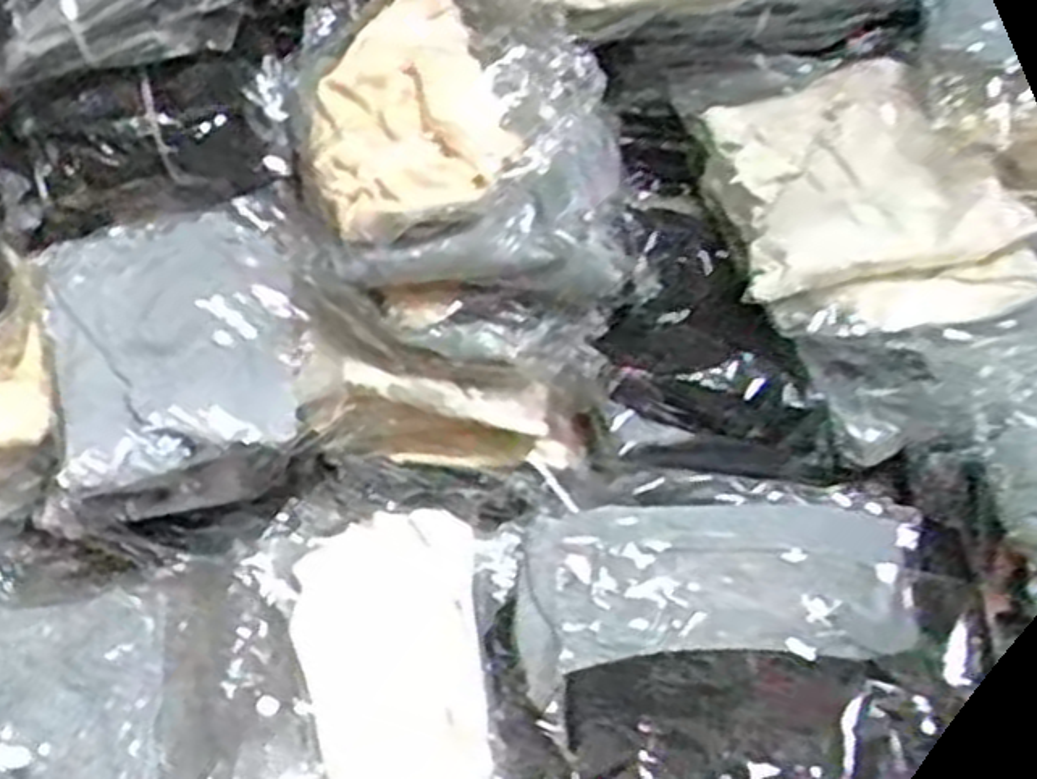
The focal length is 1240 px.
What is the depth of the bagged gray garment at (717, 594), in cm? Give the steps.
Edges: (515, 616), (906, 558)
Real span ≈ 25.2 cm
Span in the image = √((906 - 515)² + (616 - 558)²) = 395 px
Depth = focal length × real span / span in the image = 1240 × 25.2 / 395 = 79.1 cm
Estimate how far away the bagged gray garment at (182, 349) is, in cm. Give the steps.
Edges: (159, 217), (159, 476)
Real span ≈ 18.5 cm
Span in the image = 476 - 217 = 259 px
Depth = focal length × real span / span in the image = 1240 × 18.5 / 259 = 88.6 cm
